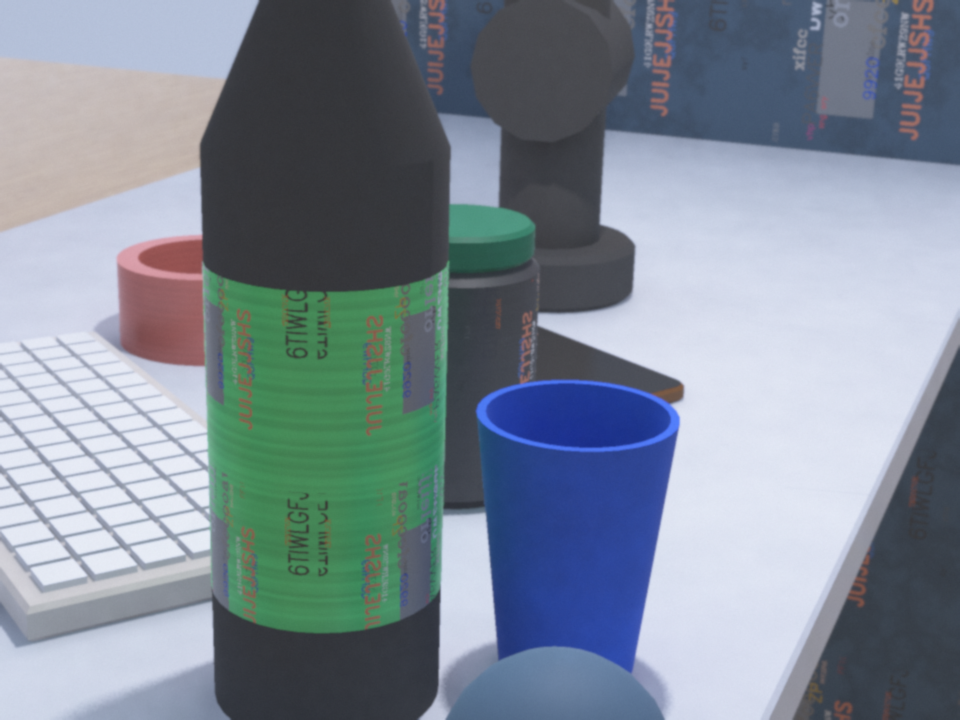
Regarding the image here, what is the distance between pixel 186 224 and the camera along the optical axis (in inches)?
45.51

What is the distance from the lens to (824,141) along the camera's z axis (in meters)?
1.488

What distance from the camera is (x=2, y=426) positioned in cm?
71.9

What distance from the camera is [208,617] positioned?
0.588 meters

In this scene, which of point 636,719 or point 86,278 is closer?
point 636,719

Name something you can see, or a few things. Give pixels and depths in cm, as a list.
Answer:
- cup (573,512): 51.2 cm

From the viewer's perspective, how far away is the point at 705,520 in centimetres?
68.4

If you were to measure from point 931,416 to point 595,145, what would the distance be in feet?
2.250

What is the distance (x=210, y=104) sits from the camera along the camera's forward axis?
524.2cm

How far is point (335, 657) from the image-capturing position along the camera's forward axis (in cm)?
49.9

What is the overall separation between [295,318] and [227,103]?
6.6 cm

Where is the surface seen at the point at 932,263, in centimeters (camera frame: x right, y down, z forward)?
(31.4, -6.7, 111.0)

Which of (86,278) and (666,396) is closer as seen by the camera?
(666,396)

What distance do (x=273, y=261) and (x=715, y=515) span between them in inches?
11.64

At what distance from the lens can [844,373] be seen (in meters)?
0.877

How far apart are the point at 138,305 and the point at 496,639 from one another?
0.375 m

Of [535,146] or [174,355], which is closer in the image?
[174,355]

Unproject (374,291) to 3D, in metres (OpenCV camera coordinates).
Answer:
(-0.031, -0.020, 0.466)
